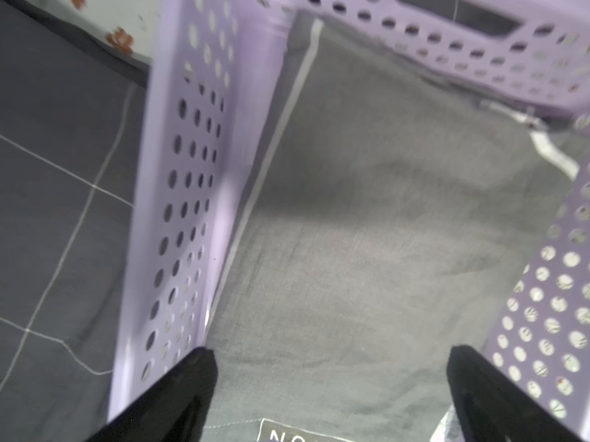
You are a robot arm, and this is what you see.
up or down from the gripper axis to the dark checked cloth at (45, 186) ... up
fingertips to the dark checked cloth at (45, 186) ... 20.2 cm
